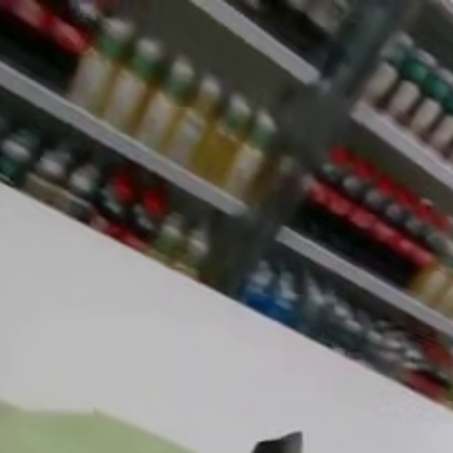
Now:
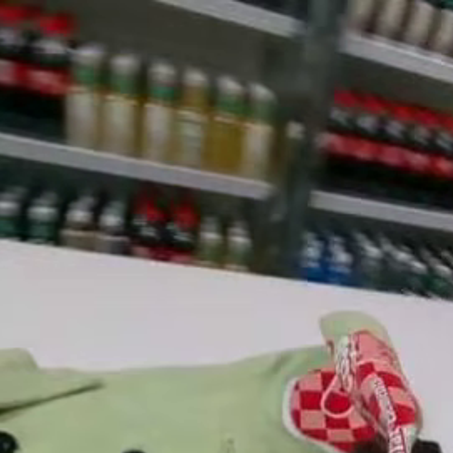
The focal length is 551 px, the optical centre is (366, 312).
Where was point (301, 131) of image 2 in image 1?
[291, 168]
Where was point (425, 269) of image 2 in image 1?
[358, 331]
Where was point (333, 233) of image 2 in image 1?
[286, 269]
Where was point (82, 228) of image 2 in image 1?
[50, 179]
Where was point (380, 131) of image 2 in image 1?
[360, 194]
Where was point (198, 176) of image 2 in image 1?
[180, 173]
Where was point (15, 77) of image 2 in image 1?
[40, 21]
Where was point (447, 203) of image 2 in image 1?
[398, 278]
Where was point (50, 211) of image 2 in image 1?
[25, 152]
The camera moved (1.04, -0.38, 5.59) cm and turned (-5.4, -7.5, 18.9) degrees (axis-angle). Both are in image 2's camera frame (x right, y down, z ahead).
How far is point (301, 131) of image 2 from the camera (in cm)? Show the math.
Match in image 1: (291, 168)
Lens distortion: small
Without the rotation = (291, 168) rotated by (5.4, 7.5, -18.9) degrees = (310, 135)
Parallax in x = 310 − 301 = 9 px, too small to triangulate
Depth ≈ 111.2 cm
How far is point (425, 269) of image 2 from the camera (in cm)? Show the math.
Match in image 1: (358, 331)
Lens distortion: small
Without the rotation = (358, 331) rotated by (5.4, 7.5, -18.9) degrees = (427, 270)
Parallax in x = 427 − 425 = 2 px, too small to triangulate
Depth ≈ 144.6 cm
